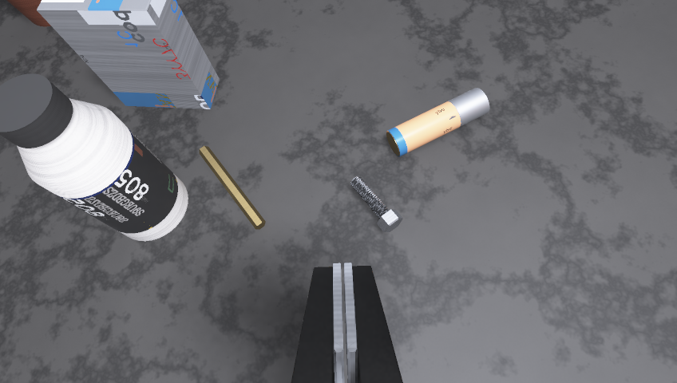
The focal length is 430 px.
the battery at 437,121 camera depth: 26.4 cm
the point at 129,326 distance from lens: 24.9 cm
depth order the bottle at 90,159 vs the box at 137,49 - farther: the box
